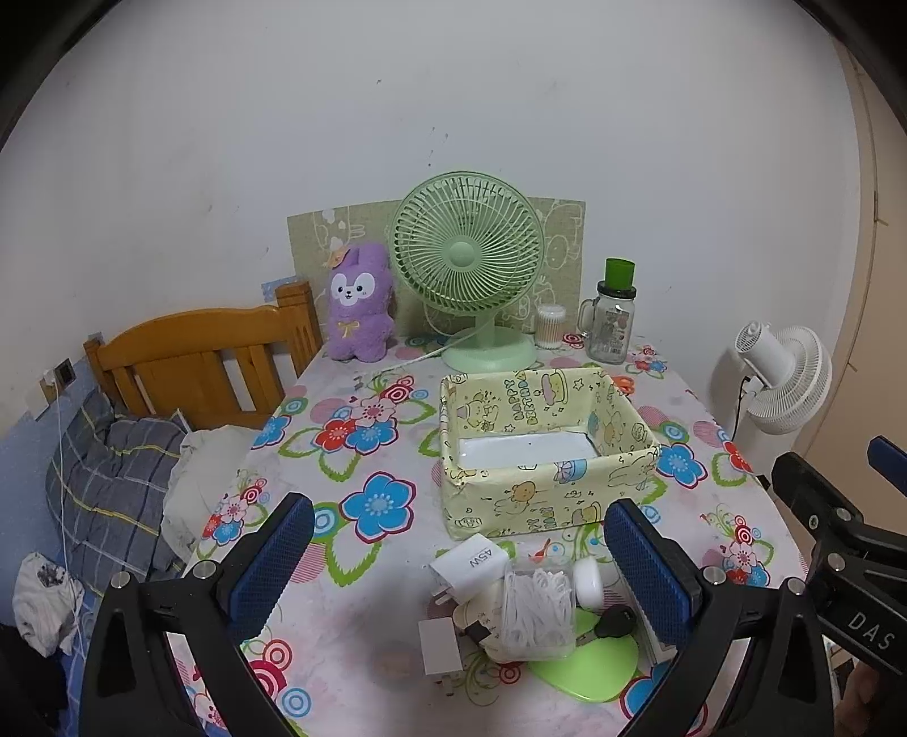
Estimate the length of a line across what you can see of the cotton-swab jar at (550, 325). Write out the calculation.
Real size ≈ 8.5 cm
Opposite edges: (550, 304), (550, 348)
Apparent size = 348 − 304 = 44 px
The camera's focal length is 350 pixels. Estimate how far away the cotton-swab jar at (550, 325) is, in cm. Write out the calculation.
Depth = focal length × real size / apparent size = 350 × 8.5 / 44 = 67.6 cm
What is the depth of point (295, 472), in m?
0.405
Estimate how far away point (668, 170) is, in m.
0.512
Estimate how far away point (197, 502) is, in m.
0.425
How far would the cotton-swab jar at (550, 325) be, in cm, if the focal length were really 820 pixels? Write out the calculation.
Depth = focal length × real size / apparent size = 820 × 8.5 / 44 = 158.4 cm
